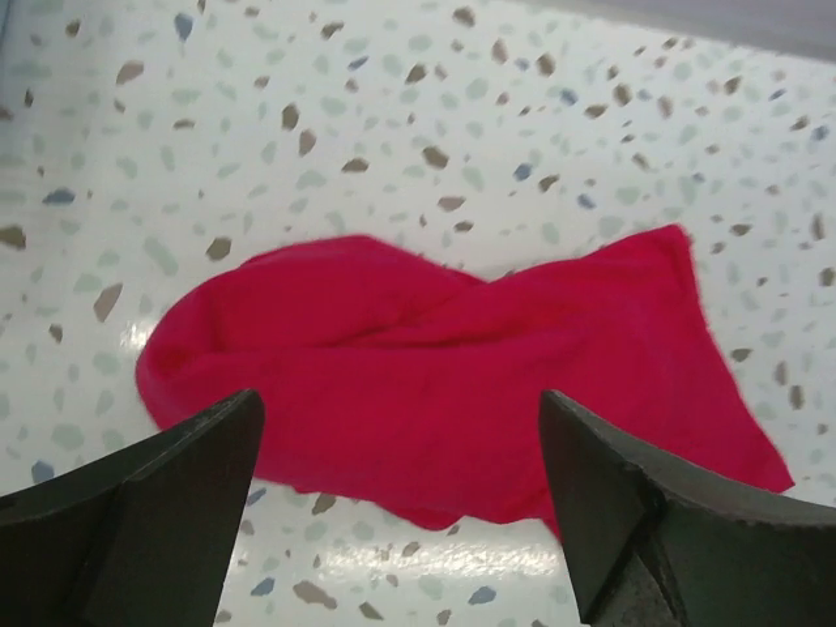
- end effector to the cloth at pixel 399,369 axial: 107 mm
